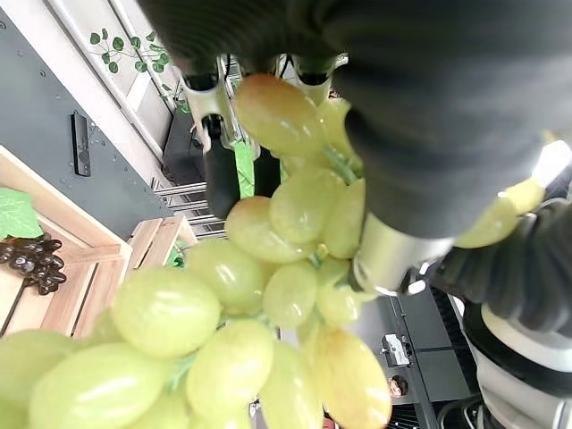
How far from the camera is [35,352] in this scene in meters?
0.07

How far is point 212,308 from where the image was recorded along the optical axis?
0.271 ft

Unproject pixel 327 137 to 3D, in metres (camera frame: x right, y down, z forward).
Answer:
(0.013, -0.034, 0.100)

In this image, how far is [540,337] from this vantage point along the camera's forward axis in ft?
0.39

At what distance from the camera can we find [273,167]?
143 mm

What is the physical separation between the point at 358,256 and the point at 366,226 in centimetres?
1.2

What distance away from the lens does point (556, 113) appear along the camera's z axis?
2.05 inches

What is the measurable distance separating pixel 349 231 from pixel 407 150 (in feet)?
0.12

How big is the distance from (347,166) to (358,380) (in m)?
0.07

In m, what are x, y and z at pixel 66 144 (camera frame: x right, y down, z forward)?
(-0.538, -0.207, 0.668)

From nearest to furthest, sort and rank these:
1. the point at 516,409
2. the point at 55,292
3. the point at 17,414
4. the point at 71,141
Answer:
the point at 17,414
the point at 516,409
the point at 55,292
the point at 71,141

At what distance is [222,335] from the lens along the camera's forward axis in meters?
0.09

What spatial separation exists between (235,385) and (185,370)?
0.051 ft

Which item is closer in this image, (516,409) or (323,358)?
(323,358)

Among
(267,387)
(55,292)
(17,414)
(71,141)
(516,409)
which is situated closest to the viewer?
(17,414)

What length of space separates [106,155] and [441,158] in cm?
96.9

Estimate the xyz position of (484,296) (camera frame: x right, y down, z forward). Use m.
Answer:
(0.083, 0.028, 0.121)

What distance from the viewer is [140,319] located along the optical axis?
0.07 metres

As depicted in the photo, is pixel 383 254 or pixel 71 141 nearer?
pixel 383 254

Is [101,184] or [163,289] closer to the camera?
[163,289]

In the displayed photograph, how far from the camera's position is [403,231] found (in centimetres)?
7.1

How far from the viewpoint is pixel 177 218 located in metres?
0.86

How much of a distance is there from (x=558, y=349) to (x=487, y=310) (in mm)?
29
